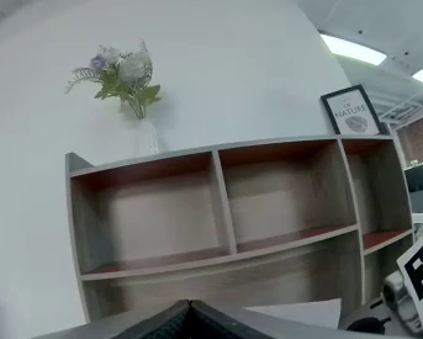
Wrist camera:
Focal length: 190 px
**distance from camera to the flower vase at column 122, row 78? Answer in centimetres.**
40.4

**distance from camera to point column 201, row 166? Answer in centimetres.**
46.5

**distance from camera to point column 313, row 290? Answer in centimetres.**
43.9

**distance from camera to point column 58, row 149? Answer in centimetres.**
49.1

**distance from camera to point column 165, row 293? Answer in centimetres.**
39.7

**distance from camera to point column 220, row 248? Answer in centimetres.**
42.9

